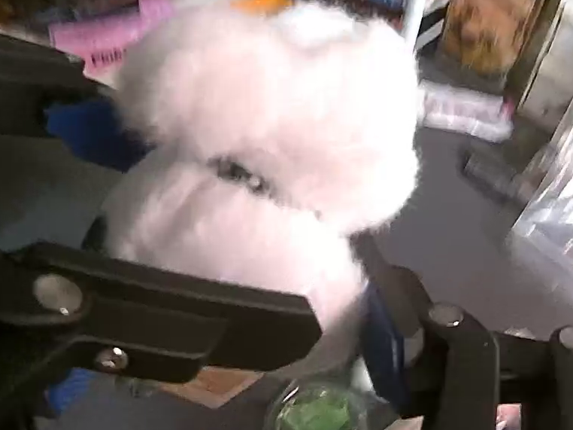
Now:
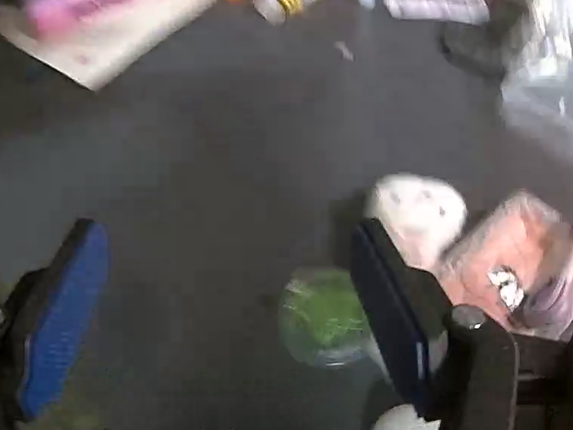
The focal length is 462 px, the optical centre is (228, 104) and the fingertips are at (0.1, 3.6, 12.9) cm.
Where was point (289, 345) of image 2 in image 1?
out of view
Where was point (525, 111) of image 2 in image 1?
[531, 245]
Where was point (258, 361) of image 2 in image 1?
out of view
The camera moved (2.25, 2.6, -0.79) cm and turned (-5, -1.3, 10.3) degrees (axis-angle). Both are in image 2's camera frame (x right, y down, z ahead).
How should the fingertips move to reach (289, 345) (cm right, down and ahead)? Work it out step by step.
Match in image 1: out of view, so can't triangulate
Estimated depth ~ 17.9 cm
Right of the camera ~ 2.6 cm
Down from the camera ~ 10.4 cm
From the fingertips = (right, down, depth) - fingertips = (2.6, 10.4, 17.9) - (0.1, 3.6, 12.9) = (2.5, 6.8, 5.0) cm
Would closing now pinch that exact spot? no
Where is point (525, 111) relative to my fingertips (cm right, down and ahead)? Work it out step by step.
Match in image 1: (531, 245)
Lens distortion: too large to triangulate
Estimated depth ~ 23.2 cm
Right of the camera ~ 17.5 cm
Down from the camera ~ 0.4 cm
From the fingertips = (right, down, depth) - fingertips = (17.5, 0.4, 23.2) - (0.1, 3.6, 12.9) = (17.4, -3.2, 10.3) cm
Would closing now pinch that exact spot? no
